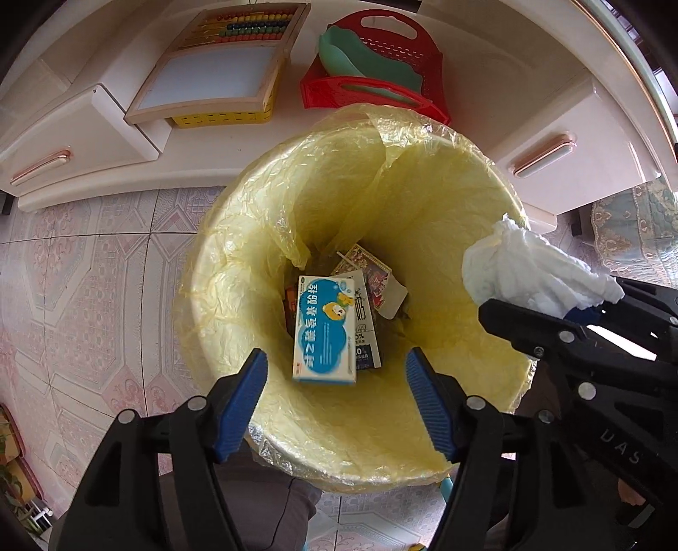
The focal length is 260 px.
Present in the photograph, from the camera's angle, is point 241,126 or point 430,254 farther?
point 241,126

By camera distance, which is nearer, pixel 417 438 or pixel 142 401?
pixel 417 438

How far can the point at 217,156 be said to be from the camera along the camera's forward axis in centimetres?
32.6

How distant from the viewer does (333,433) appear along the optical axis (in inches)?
7.10

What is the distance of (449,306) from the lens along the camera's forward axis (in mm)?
260

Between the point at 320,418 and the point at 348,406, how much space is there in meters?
0.052

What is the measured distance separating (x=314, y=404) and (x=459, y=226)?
215mm

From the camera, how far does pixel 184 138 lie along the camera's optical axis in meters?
0.319

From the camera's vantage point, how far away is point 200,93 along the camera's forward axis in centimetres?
21.0

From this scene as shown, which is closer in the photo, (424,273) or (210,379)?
(210,379)

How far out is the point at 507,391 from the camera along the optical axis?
15.7 centimetres

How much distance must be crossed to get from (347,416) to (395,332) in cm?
16.1

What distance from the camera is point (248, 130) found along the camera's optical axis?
331 mm

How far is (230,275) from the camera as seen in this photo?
15.7cm

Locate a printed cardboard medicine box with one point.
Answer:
[325, 335]

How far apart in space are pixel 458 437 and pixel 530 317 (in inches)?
2.35

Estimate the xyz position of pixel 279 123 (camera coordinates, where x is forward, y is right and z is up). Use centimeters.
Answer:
(33.6, -8.7, 24.8)

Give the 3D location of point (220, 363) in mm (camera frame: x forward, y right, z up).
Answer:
(134, -67, -45)
